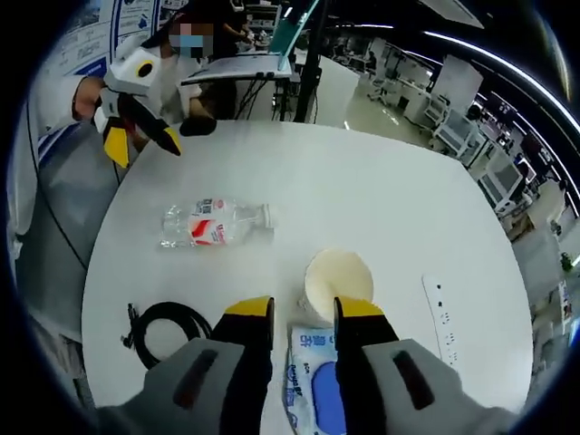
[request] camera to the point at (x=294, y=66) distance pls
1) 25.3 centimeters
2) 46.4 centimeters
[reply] 2
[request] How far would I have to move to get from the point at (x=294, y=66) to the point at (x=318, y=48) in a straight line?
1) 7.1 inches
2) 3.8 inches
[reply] 2
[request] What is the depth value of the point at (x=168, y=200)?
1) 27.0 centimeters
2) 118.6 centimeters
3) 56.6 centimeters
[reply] 1
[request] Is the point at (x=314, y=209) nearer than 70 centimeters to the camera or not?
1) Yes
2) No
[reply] 1
